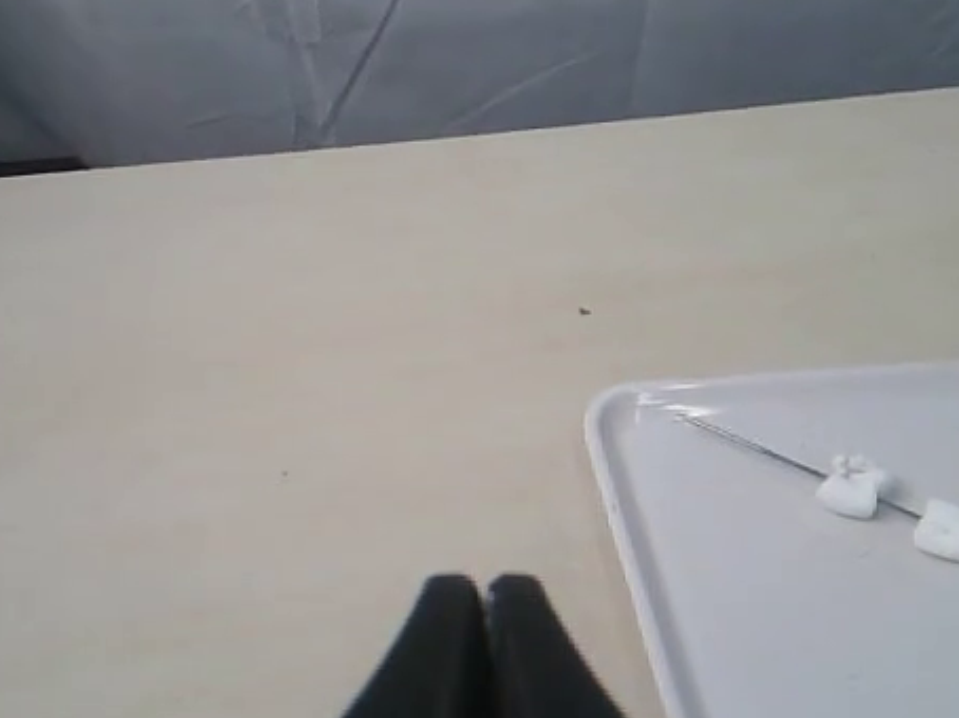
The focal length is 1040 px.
(1) gripper to the tray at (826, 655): go left or go right?
Solution: right
(2) Moving forward 5 inches along where it's aimed, does the hand stay short of the tray? True or false?
Solution: true
